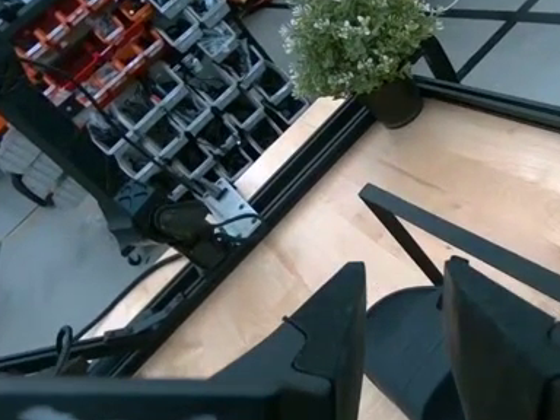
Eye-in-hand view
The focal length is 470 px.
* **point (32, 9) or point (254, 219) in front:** Point (254, 219)
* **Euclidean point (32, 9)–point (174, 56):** 0.52 metres
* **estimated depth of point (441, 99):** 0.61 metres
